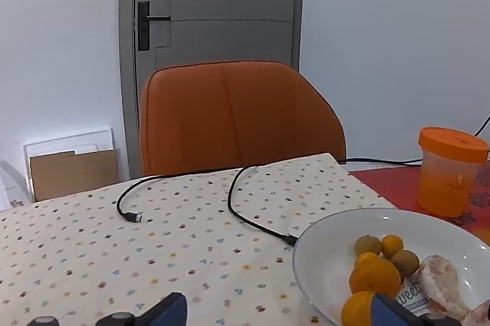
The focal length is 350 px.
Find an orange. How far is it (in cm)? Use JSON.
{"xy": [374, 275], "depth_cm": 27.3}
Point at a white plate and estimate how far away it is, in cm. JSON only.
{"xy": [322, 258], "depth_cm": 32.4}
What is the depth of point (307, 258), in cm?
30.8
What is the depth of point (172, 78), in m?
0.59
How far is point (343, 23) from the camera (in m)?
1.31
